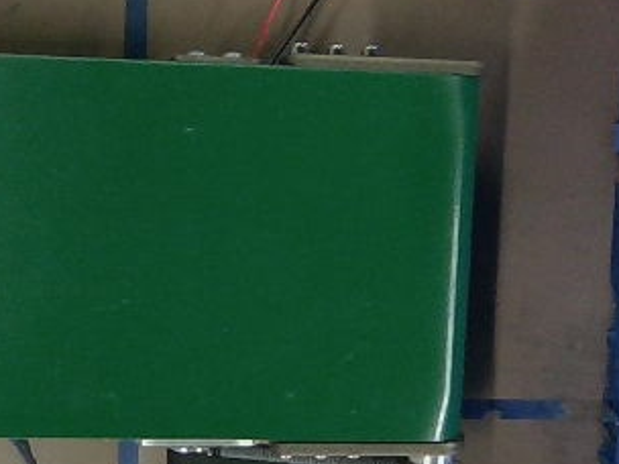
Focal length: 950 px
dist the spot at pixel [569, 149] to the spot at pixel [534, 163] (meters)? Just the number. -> 0.018
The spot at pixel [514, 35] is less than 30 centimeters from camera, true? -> No
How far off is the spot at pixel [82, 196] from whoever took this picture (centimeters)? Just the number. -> 35.9
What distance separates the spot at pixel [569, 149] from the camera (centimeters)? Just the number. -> 47.2
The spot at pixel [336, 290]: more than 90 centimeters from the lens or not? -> No
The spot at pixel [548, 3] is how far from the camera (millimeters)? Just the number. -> 462
